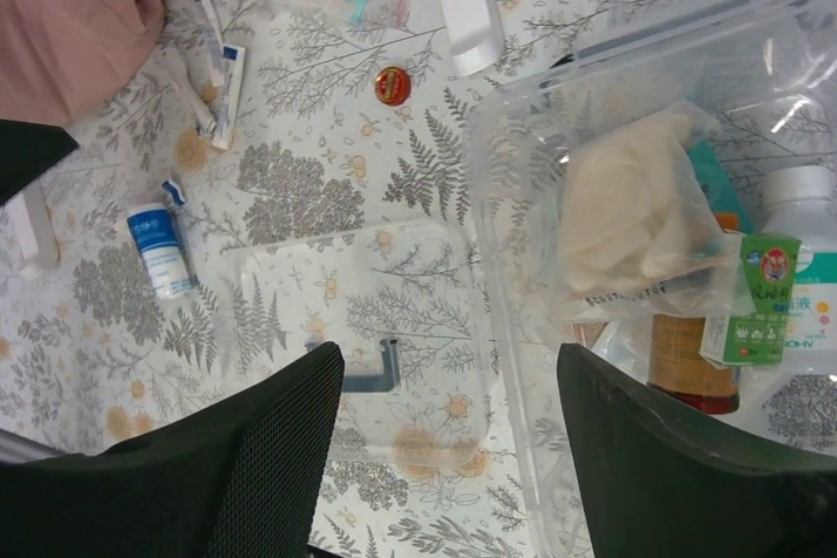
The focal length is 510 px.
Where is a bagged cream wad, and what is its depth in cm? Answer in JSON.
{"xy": [625, 211], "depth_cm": 24.3}
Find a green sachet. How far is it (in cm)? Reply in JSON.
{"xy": [760, 299], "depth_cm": 21.8}
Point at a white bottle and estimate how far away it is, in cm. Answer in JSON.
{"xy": [824, 299], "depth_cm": 22.4}
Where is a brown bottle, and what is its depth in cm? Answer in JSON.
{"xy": [685, 363], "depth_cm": 24.6}
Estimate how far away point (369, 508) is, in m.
0.406
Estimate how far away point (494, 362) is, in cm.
35.0
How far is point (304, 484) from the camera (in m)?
0.112
